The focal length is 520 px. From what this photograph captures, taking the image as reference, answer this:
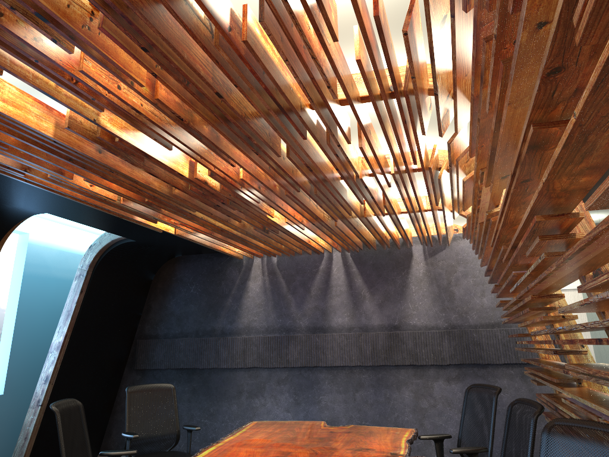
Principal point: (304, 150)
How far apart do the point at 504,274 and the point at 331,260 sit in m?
4.13

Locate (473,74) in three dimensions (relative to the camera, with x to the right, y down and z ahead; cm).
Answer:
(80, -36, 247)

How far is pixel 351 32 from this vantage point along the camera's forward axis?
3.55 m

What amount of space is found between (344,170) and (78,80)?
7.74ft

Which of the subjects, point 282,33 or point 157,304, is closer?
point 282,33

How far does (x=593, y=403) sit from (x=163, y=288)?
7.19 m

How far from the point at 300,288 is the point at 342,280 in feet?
2.26

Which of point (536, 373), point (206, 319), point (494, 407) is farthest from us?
point (206, 319)

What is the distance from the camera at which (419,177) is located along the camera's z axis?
666 centimetres

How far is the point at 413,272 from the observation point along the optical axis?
773cm

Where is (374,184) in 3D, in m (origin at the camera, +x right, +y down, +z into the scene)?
(0.70, 0.35, 5.23)

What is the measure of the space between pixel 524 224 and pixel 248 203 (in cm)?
304

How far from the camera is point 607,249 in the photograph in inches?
76.1

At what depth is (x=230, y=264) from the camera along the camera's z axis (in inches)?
337

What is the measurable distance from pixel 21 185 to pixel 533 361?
5.04 meters

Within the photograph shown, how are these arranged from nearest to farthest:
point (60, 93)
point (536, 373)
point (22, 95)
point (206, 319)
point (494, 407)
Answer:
1. point (60, 93)
2. point (22, 95)
3. point (494, 407)
4. point (536, 373)
5. point (206, 319)

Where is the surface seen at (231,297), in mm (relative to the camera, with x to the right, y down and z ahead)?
(-1169, 2366, 8367)

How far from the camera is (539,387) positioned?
22.4 feet

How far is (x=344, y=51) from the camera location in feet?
12.4

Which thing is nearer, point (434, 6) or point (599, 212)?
point (434, 6)

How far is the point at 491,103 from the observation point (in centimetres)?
250

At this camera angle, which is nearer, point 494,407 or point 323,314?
point 494,407

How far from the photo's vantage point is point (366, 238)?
709 cm
